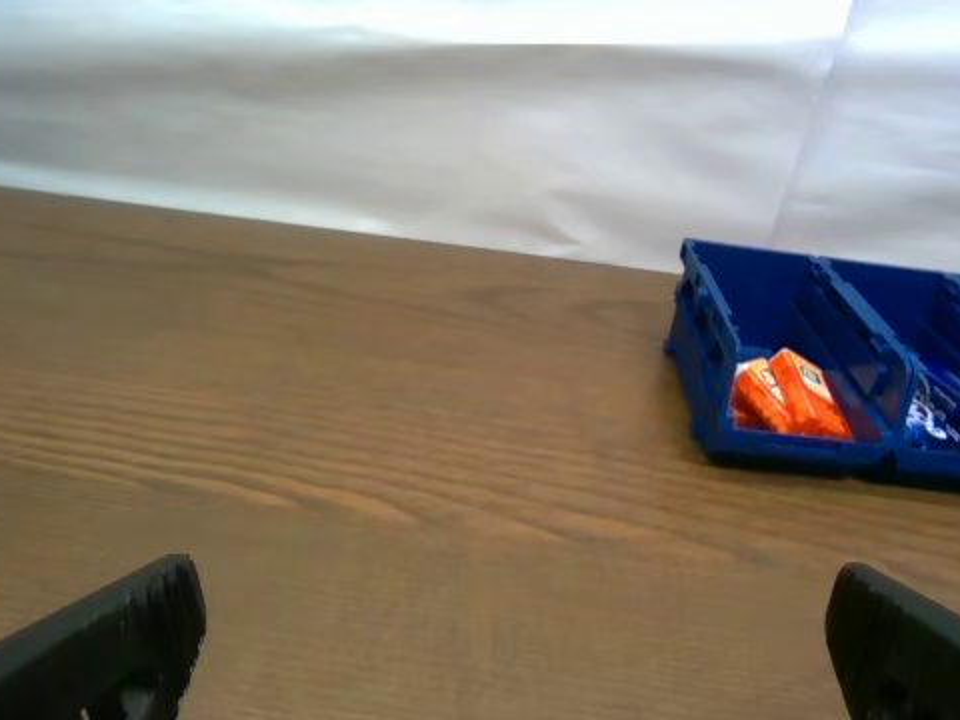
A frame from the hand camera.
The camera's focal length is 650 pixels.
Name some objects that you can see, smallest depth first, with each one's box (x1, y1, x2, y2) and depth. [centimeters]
orange snack packet: [768, 348, 854, 440], 37.5 cm
orange snack packet: [732, 358, 790, 432], 39.1 cm
blue plastic bin: [666, 240, 914, 472], 48.0 cm

